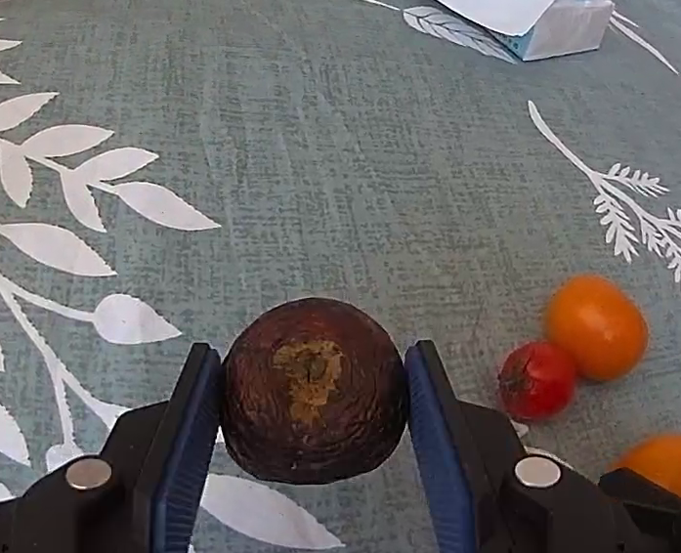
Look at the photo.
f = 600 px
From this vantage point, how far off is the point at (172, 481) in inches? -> The point at (172, 481) sits 3.2 inches from the camera.
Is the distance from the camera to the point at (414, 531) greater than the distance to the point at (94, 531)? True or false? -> True
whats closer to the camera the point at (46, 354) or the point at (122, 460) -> Between the point at (46, 354) and the point at (122, 460), the one more in the foreground is the point at (122, 460).
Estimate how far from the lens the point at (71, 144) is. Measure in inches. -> The range from the camera to the point at (71, 144) is 8.9 inches.
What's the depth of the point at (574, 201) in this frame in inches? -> The image puts the point at (574, 201) at a depth of 11.0 inches.
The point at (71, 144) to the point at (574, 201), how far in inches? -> The 3D distance between the point at (71, 144) and the point at (574, 201) comes to 9.2 inches.
